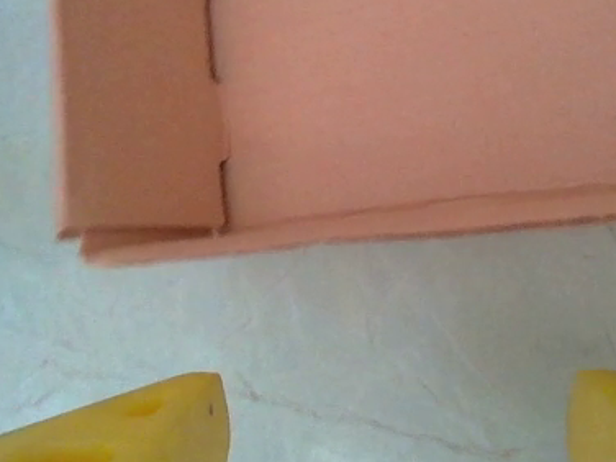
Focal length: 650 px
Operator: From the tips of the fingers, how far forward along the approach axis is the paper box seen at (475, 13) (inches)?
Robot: 2.4 inches.
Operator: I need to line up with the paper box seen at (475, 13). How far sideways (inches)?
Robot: 0.6 inches right.
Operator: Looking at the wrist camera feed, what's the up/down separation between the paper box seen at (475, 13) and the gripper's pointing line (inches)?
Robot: 1.7 inches up.
